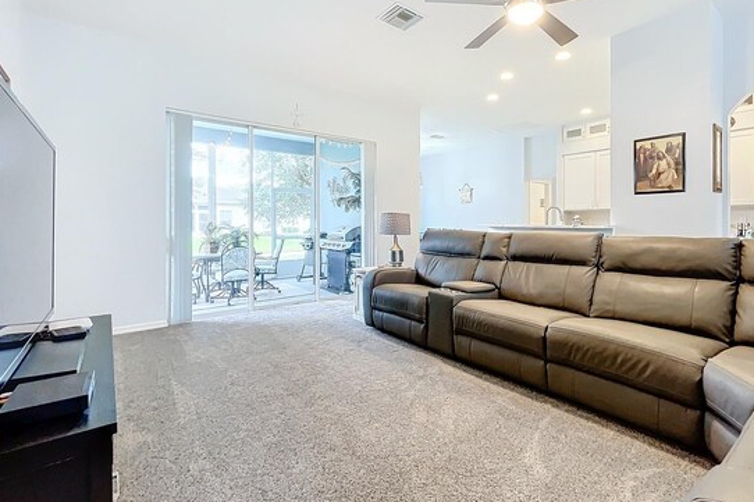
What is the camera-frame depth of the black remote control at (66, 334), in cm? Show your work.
Opposite edges: (48, 335), (89, 331)
Actual size across the line of sight ≈ 18.6 cm
Size in pixels = √((89 − 48)² + (335 − 331)²) = 41 px
Focal length ≈ 400 px
Depth = focal length × actual size ÷ size in pixels = 400 × 18.6 ÷ 41 = 181.5 cm
